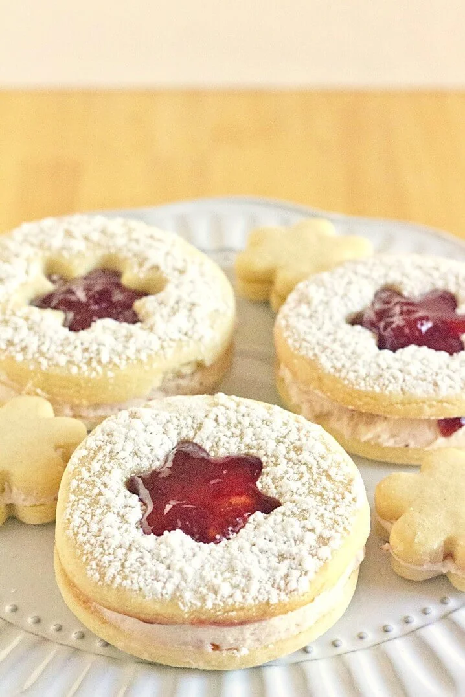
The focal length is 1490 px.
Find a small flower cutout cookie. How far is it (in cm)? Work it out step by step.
Pixel: (293, 257)
Edge pixels: (237, 277), (364, 237)
Apparent span = √((364 − 237)² + (277 − 237)²) = 133 px
Physical span ≈ 3.5 cm
Distance from the camera = focal length × physical span ÷ apparent span = 1490 × 3.5 ÷ 133 = 39.2 cm
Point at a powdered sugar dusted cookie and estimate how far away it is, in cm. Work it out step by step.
Pixel: (208, 531)
Edge pixels: (57, 534), (367, 528)
Apparent span = √((367 − 57)² + (534 − 528)²) = 310 px
Physical span ≈ 6.1 cm
Distance from the camera = focal length × physical span ÷ apparent span = 1490 × 6.1 ÷ 310 = 29.3 cm
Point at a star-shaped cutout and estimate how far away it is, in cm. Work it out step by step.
Pixel: (201, 494)
Edge pixels: (131, 492), (275, 498)
Apparent span = √((275 − 131)² + (498 − 492)²) = 144 px
Physical span ≈ 2.9 cm
Distance from the camera = focal length × physical span ÷ apparent span = 1490 × 2.9 ÷ 144 = 30.0 cm
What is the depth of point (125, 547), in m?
0.289
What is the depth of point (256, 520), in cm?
29.3
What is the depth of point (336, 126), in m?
0.528
